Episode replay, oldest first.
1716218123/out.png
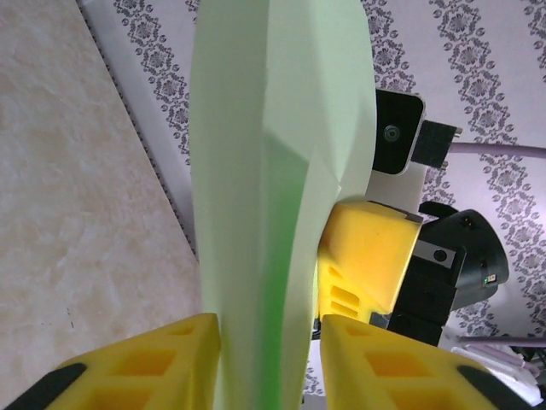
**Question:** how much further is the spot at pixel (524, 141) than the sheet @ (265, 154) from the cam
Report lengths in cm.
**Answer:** approx. 53.4 centimeters

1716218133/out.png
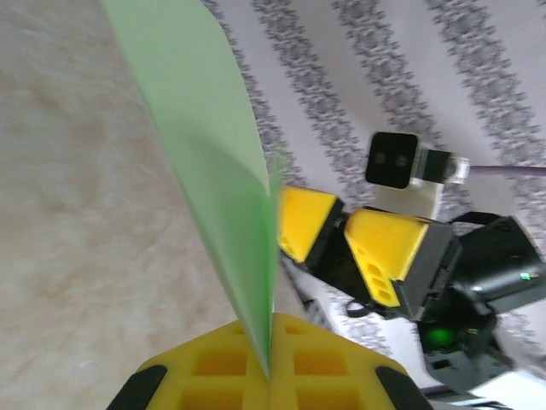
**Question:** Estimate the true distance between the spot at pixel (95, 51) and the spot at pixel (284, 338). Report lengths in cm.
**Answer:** approx. 53.5 centimeters

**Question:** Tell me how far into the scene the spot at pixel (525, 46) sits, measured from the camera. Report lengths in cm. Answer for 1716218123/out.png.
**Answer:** approx. 57.3 centimeters

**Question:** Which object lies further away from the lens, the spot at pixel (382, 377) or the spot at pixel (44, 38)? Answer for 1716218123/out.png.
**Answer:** the spot at pixel (44, 38)

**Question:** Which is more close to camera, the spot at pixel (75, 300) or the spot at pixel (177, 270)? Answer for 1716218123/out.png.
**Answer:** the spot at pixel (75, 300)

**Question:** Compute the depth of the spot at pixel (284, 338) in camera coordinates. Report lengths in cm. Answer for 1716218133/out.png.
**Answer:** approx. 7.6 centimeters

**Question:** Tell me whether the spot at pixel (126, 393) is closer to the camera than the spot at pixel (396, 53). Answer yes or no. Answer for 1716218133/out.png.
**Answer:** yes

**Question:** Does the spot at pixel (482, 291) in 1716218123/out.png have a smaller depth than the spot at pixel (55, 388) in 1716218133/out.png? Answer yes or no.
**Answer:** yes

